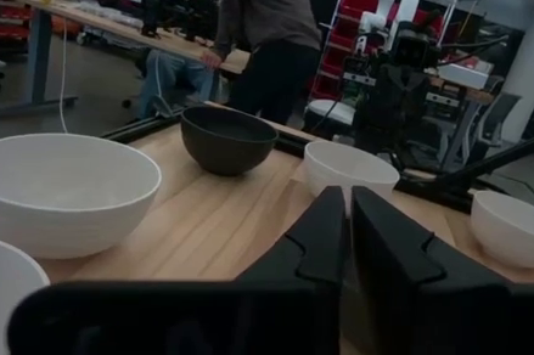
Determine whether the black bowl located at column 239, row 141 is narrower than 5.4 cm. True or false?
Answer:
false
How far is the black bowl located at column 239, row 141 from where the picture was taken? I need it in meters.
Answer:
approx. 0.555 m
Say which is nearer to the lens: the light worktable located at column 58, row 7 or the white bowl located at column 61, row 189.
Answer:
the white bowl
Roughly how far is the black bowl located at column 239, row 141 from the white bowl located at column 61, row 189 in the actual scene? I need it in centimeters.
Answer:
approx. 22.5 cm
